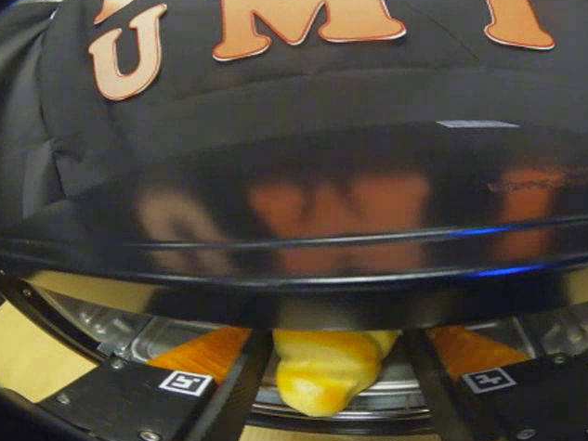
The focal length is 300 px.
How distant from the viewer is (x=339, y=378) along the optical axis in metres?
0.109

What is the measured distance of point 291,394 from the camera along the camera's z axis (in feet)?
0.354

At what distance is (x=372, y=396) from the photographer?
4.75 inches

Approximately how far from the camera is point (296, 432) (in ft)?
0.394

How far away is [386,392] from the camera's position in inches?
4.69

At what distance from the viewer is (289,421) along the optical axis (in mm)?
125

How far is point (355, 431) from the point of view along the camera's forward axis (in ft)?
0.375

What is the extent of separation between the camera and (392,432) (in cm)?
10.9
